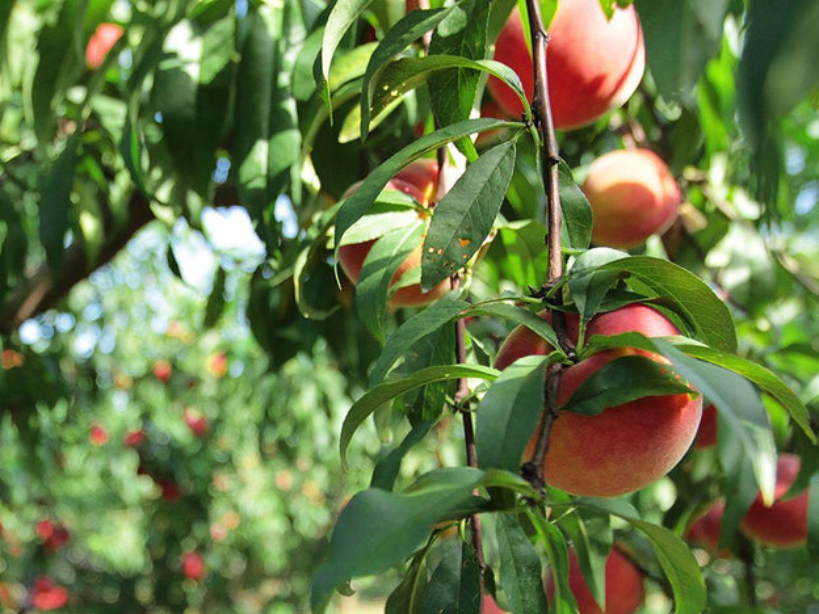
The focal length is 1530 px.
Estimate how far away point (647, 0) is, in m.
0.54
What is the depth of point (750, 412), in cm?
51.5
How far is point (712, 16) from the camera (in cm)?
52.5
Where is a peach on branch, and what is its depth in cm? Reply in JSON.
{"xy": [616, 428], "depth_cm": 62.9}
